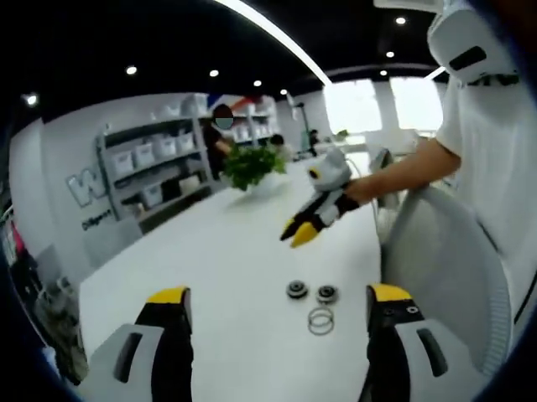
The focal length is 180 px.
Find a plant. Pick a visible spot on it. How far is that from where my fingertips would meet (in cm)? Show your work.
Where the fingertips would meet: pixel (279, 289), depth ≈ 11.6 cm
Plant: pixel (247, 167), depth ≈ 90.7 cm
Ahead = object depth - fingertip depth = 90.7 - 11.6 = 79.1 cm
Right of the fingertips ≈ -14.7 cm
Down from the fingertips ≈ -26.1 cm
Distance = sqrt(ahead^2 + right^2 + down^2) = sqrt(79.1^2 + (-14.7)^2 + (-26.1)^2) = 84.6 cm
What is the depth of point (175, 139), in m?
2.047
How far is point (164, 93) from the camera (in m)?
2.220
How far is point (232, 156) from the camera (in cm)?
97.3
